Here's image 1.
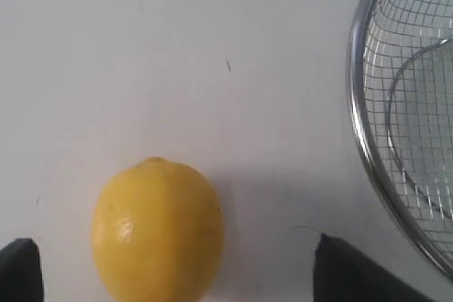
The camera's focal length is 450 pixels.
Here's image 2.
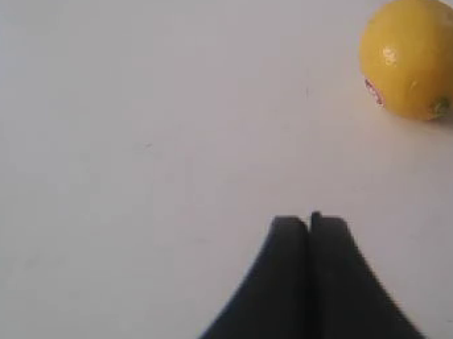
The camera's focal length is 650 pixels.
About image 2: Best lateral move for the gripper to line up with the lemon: right.
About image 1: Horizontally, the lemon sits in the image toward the left.
